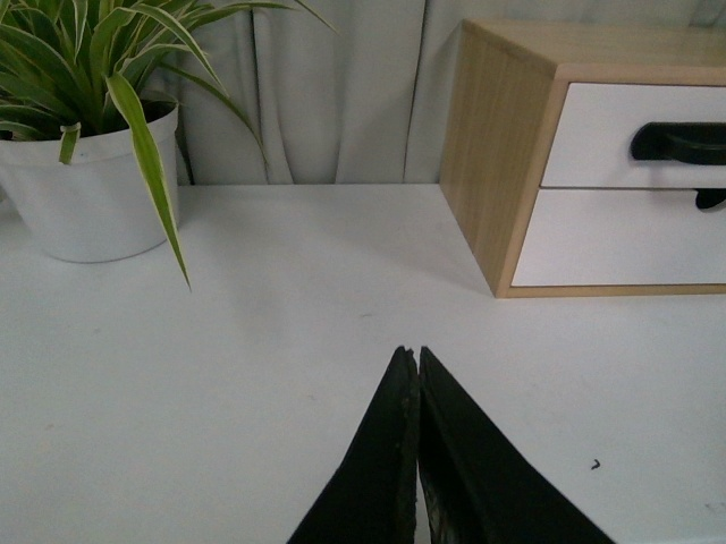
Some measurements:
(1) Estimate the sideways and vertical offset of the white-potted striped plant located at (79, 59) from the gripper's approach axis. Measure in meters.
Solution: 0.229 meters to the left; 0.040 meters up
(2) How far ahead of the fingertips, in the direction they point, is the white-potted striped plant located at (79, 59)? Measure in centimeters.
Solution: ~30.8 centimeters
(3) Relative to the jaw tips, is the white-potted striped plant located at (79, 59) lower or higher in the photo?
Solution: higher
